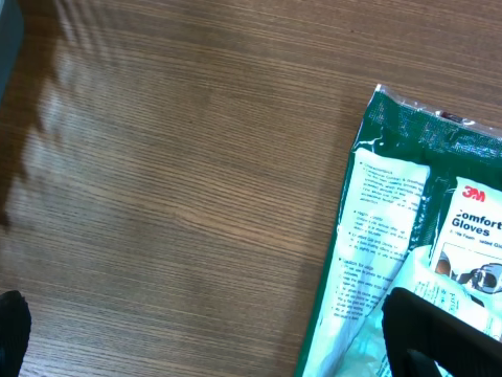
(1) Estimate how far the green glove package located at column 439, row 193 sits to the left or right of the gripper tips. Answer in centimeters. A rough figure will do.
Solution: From here, 16 cm to the right.
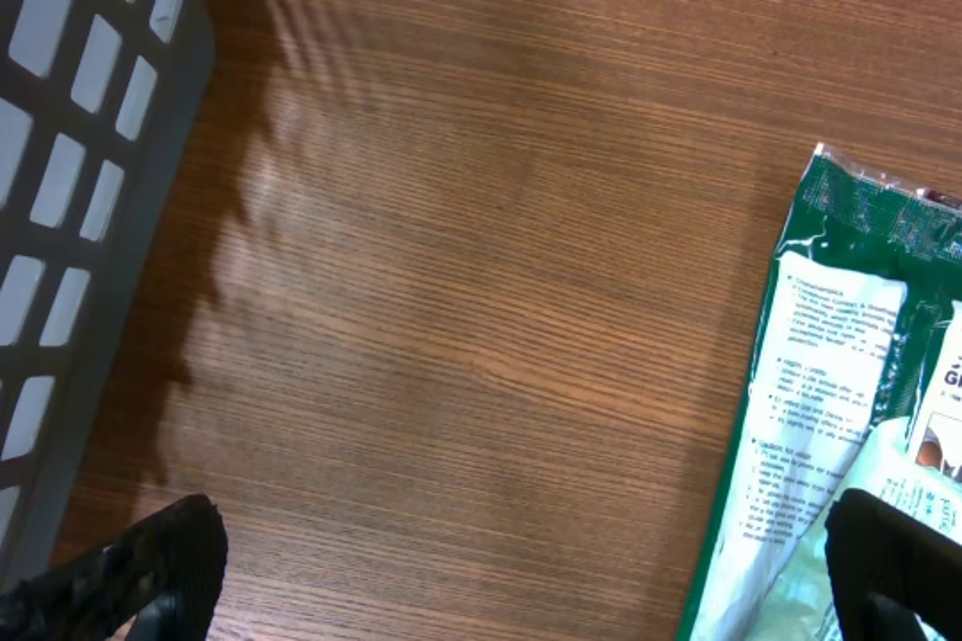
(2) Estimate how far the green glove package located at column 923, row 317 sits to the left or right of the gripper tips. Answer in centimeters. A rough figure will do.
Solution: From here, 16 cm to the right.
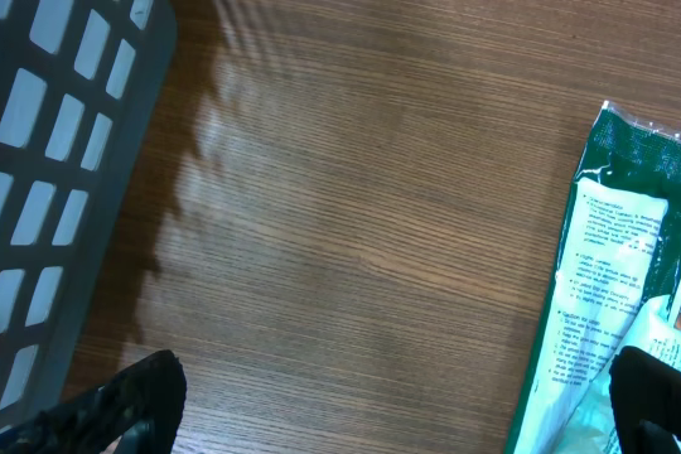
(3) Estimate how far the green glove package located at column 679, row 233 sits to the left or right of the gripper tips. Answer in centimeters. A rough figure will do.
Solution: From here, 16 cm to the right.
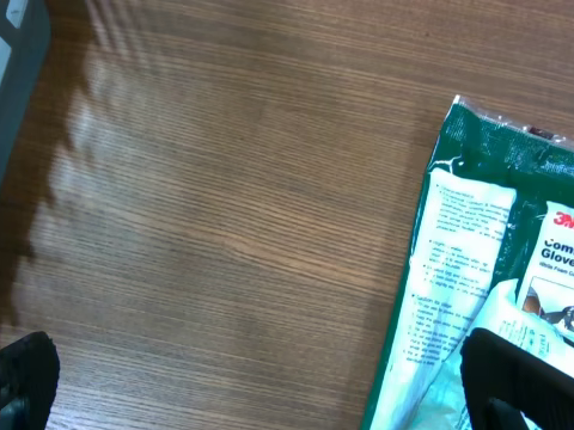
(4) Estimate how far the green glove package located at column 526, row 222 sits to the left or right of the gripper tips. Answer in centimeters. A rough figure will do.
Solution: From here, 16 cm to the right.
